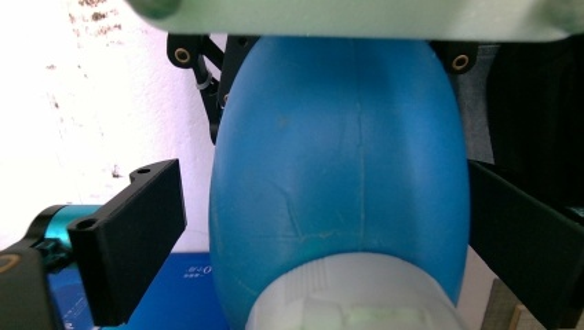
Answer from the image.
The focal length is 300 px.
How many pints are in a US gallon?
There are 8 US pints in a US gallon.
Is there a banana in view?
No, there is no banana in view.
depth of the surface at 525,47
11.7 inches
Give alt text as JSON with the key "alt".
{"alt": "Close-up of a smooth blue object with a whitish end between black gripper parts"}
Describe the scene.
A large, smooth blue object with a whitish rounded part at its lower end fills the middle of the view, between black gripper parts. A pale green shape crosses the top edge. On the left are a white surface with dark specks and a flat blue item with some printing.
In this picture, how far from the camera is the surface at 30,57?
9.6 inches
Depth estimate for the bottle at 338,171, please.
2.5 inches
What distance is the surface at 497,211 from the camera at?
3.2 inches
